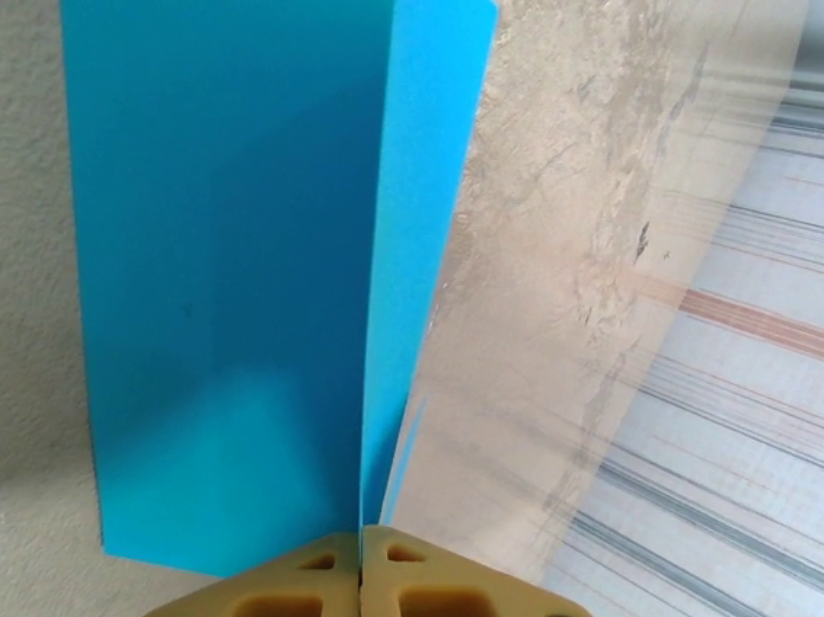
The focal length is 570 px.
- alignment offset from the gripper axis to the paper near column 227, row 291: 1.9 centimeters left, 4.3 centimeters up
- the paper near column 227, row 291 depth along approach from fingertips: 0.8 centimeters
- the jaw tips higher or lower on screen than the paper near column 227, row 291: lower
